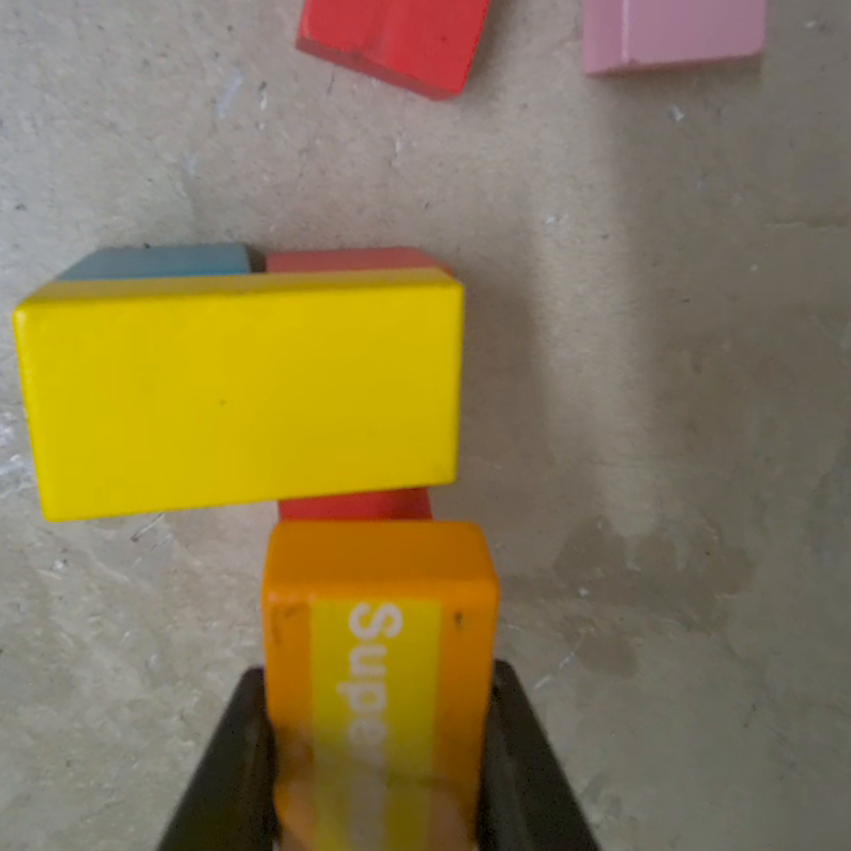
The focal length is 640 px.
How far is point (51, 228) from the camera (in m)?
0.12
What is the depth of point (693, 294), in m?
0.15
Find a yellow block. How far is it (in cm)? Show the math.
Pixel: (249, 385)
Edge pixels: (25, 401), (458, 387)
Size in the image = √((458 - 25)² + (401 - 387)²) = 433 px
True size ≈ 5.7 cm
Distance = focal length · true size / size in the image = 640 · 5.7 / 433 = 8.4 cm
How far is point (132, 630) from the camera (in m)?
0.14
